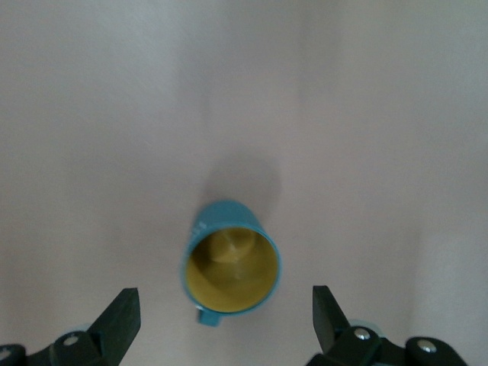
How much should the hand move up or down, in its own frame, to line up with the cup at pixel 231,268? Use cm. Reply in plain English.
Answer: The TCP, moving up or down in the tool frame to center on the cup at pixel 231,268, needs to go 4.3 cm down.
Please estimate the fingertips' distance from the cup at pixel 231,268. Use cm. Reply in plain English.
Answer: The fingertips are 14.2 cm from the cup at pixel 231,268.
